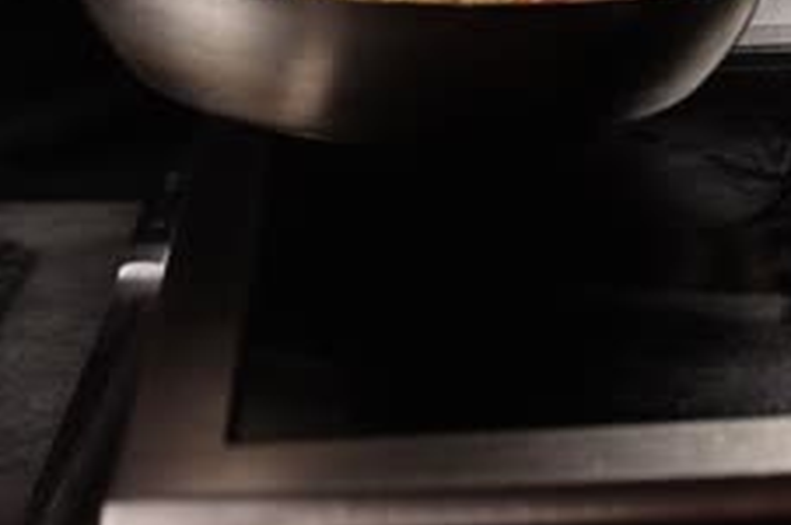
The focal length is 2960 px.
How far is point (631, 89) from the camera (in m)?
1.001
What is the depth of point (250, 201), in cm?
105.4
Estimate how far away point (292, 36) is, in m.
0.974
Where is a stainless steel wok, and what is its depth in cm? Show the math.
Pixel: (421, 40)
Opposite edges: (85, 5), (750, 12)
Size in pixels = √((750 - 85)² + (12 - 5)²) = 665 px
Physical size ≈ 22.3 cm
Depth = focal length · physical size / size in pixels = 2960 · 22.3 / 665 = 99.3 cm
